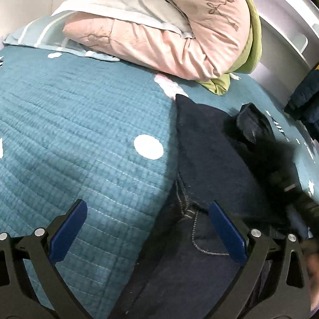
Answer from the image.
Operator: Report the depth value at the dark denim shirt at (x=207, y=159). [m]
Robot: Approx. 0.207 m
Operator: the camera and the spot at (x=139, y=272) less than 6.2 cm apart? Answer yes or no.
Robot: No
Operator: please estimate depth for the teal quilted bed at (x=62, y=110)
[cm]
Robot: Approx. 19.6 cm
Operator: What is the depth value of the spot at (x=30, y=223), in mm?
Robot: Approx. 111 mm
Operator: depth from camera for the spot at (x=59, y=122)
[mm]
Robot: Approx. 185 mm
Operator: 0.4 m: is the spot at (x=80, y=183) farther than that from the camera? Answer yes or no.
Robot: No
